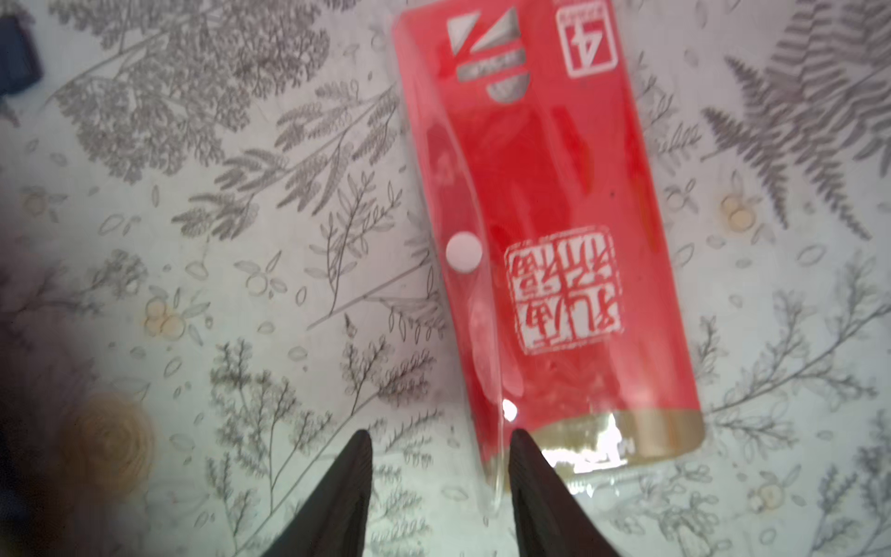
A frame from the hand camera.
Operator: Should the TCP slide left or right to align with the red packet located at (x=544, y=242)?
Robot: Right
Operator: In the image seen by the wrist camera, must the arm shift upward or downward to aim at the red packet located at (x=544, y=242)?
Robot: Up
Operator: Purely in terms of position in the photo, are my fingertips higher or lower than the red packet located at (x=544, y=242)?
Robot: Lower
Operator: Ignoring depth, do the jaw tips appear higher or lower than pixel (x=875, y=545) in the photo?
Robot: Higher
